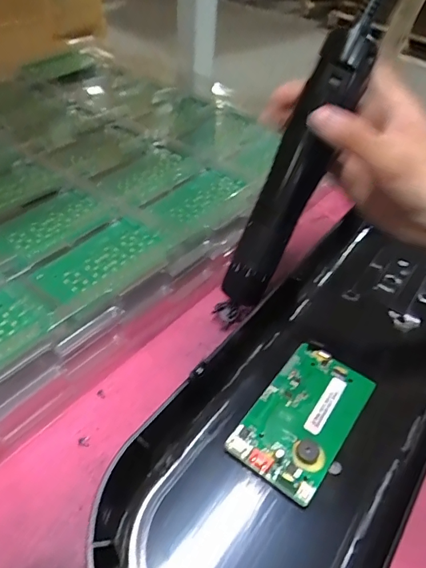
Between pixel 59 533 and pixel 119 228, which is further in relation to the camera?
pixel 119 228

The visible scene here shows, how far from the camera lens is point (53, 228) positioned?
37.8 cm

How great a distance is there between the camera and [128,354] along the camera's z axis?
333 millimetres

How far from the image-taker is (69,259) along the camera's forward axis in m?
0.350

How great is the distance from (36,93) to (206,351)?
0.428m

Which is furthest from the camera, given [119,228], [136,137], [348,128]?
[136,137]

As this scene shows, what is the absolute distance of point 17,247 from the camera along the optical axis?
0.360 metres

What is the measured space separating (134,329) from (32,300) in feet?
0.252

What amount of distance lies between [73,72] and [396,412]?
58.4 cm

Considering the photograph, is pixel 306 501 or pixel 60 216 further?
pixel 60 216

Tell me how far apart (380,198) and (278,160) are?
74 millimetres

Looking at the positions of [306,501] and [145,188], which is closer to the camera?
[306,501]

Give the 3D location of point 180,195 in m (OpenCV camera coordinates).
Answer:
(-0.031, -0.084, 0.429)

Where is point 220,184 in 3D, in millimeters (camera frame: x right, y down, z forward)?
(8, -98, 441)

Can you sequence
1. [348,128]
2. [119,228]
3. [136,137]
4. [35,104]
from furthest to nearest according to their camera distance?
[35,104] > [136,137] > [119,228] > [348,128]

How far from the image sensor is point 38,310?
0.308m

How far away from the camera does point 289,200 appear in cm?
32.0

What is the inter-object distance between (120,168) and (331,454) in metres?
0.329

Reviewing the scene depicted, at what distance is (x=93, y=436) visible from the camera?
290mm

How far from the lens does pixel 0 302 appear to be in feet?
1.029

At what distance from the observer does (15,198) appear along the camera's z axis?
401 millimetres

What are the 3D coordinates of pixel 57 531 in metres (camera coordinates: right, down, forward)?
(-0.087, 0.138, 0.251)

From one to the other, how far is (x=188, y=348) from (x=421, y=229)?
18.9 cm
